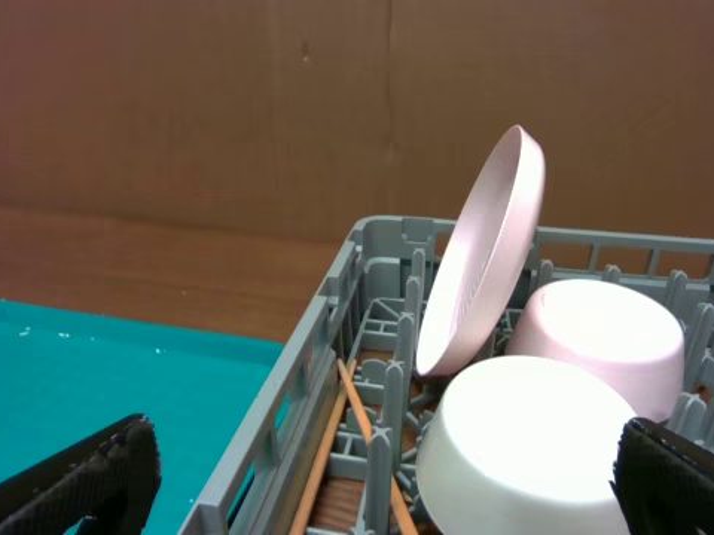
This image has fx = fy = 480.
Distance of pixel <432, 162> from the lens? Report lengths in cm. Digits only.
58.0
Less than 90 cm between the lens and pixel <552, 40>? Return a boolean.
true
distance pixel <552, 40> and pixel <185, 155>
Report lengths in cm. Digits only.
48.2
